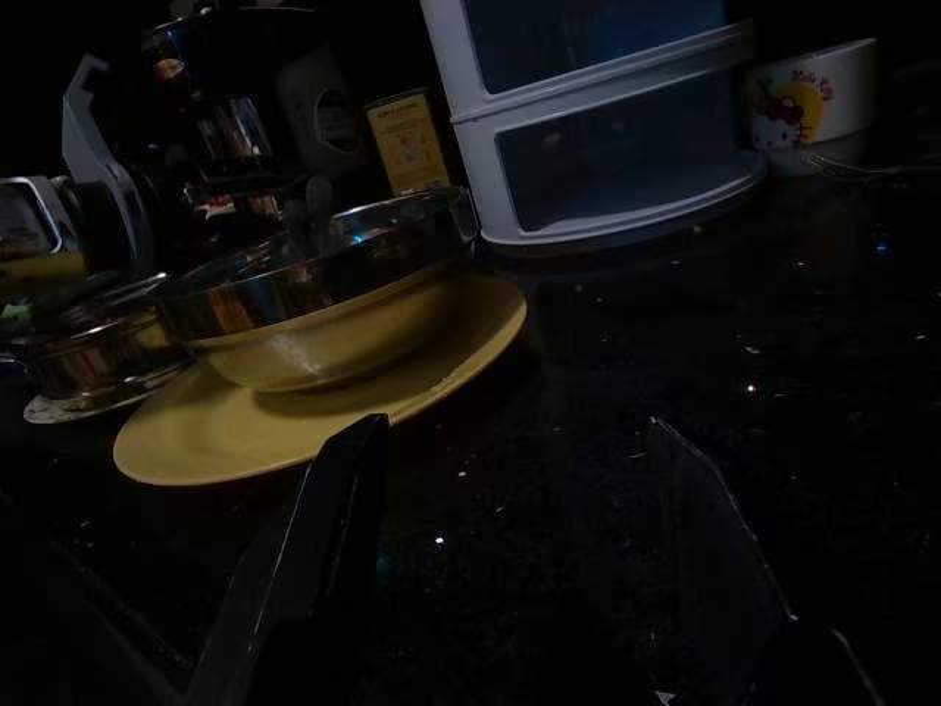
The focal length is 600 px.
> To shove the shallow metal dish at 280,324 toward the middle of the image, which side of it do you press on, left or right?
left
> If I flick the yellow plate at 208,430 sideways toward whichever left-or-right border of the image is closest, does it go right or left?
left
